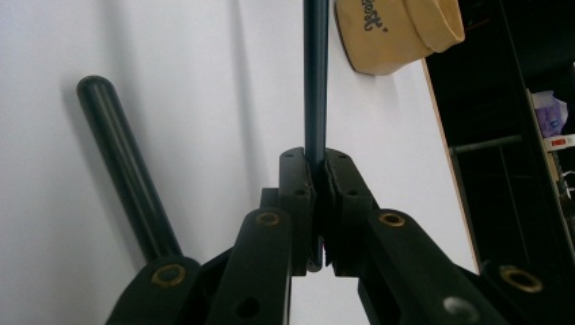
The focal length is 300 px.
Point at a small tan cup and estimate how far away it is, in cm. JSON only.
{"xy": [393, 30], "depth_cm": 21.9}
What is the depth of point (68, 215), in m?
0.095
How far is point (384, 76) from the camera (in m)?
0.299
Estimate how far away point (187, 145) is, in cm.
13.0
